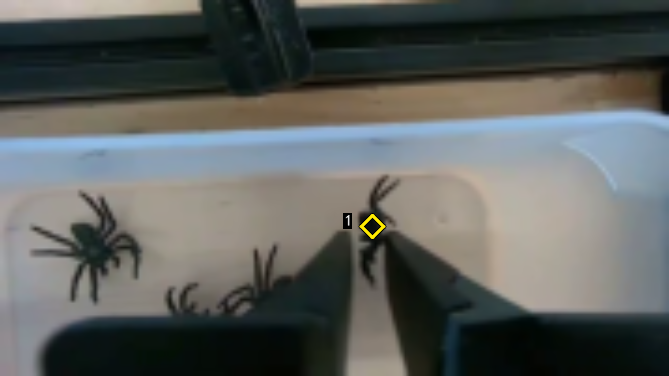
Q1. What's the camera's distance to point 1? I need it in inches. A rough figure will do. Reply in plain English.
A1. 4 in, roughly.

